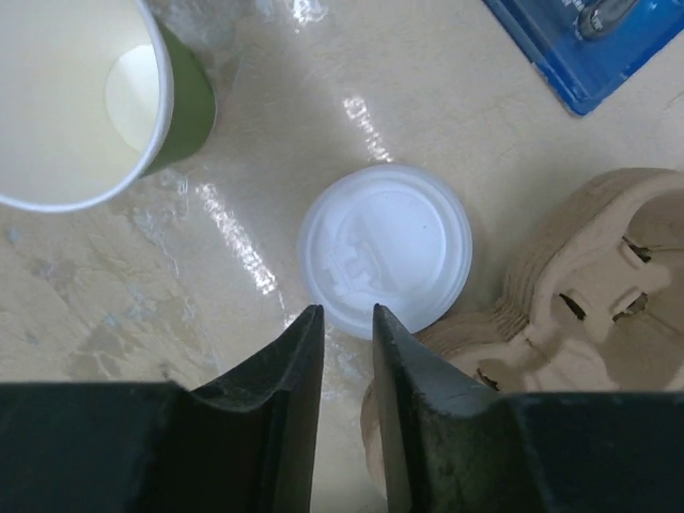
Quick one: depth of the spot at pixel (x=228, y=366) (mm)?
281
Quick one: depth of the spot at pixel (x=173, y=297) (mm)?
267
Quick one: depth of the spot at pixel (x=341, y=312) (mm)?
233
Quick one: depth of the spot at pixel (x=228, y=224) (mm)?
255
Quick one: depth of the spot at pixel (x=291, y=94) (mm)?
236
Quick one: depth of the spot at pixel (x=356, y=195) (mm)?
224
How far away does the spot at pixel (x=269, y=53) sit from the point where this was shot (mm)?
231
